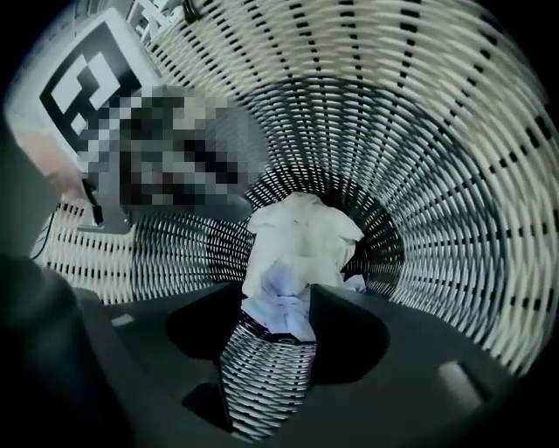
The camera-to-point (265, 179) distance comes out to 281 mm.
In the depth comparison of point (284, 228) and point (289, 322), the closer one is point (289, 322).
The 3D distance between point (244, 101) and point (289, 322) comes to 331 mm.
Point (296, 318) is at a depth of 175 mm.
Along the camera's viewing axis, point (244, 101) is 139 mm out.
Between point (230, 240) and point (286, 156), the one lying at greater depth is point (230, 240).
